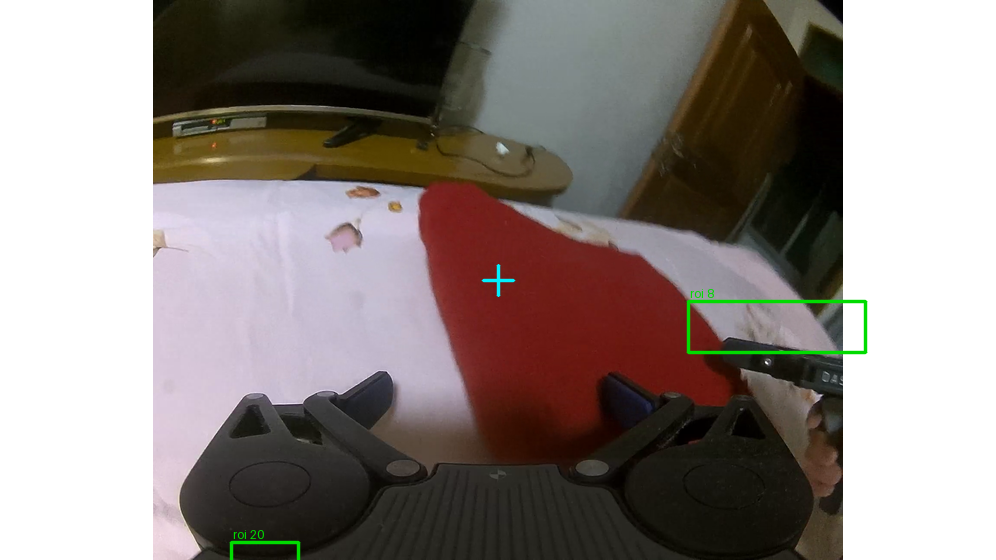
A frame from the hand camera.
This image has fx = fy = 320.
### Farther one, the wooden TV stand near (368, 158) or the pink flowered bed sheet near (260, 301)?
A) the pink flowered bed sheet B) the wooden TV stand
B)

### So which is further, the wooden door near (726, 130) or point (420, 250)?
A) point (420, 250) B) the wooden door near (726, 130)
B)

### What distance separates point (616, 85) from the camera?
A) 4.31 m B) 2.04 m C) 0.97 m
C)

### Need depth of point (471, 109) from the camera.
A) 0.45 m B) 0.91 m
B)

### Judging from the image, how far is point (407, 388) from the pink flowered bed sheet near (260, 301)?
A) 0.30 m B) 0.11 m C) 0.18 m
B)

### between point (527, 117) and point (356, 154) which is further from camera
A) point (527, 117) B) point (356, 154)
A)

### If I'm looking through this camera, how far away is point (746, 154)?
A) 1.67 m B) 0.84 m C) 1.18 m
C)

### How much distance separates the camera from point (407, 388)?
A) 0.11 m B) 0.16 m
B)

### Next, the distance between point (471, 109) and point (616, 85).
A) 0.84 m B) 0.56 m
B)

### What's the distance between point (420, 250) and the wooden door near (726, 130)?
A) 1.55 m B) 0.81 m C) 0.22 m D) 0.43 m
A)

